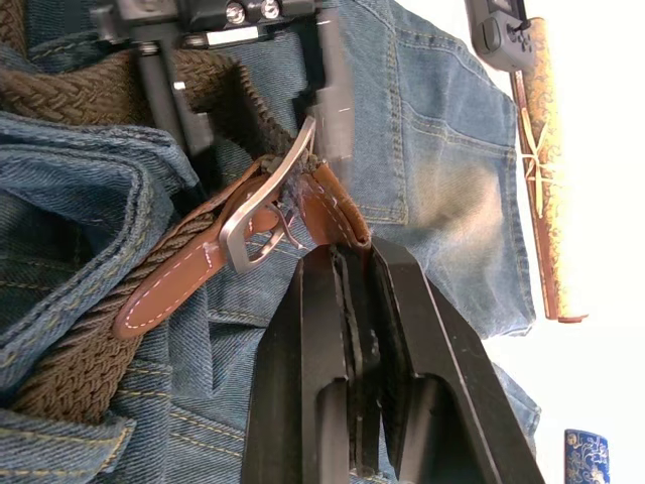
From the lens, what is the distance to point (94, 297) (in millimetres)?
81

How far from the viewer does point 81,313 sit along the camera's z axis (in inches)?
3.20

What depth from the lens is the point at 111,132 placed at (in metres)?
0.088

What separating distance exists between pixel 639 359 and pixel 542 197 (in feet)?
0.796

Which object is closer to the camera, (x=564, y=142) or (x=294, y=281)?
(x=294, y=281)

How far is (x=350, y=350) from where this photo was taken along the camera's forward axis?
0.210 ft

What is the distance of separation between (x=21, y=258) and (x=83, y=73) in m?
0.058

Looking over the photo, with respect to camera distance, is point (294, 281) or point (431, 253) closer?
point (294, 281)

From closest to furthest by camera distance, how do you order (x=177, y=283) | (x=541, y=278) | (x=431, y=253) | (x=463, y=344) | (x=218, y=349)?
(x=463, y=344)
(x=177, y=283)
(x=218, y=349)
(x=431, y=253)
(x=541, y=278)

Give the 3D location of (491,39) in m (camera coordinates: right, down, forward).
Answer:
(0.190, -0.217, 0.439)

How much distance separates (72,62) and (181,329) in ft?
0.319

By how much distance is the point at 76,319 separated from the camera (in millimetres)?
82

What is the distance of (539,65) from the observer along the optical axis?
534mm

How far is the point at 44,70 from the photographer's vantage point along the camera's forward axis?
125 mm

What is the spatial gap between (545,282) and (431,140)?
302 mm

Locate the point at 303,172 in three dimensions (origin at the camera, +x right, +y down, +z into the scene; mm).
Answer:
(-4, -15, 96)

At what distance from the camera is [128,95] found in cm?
12.1
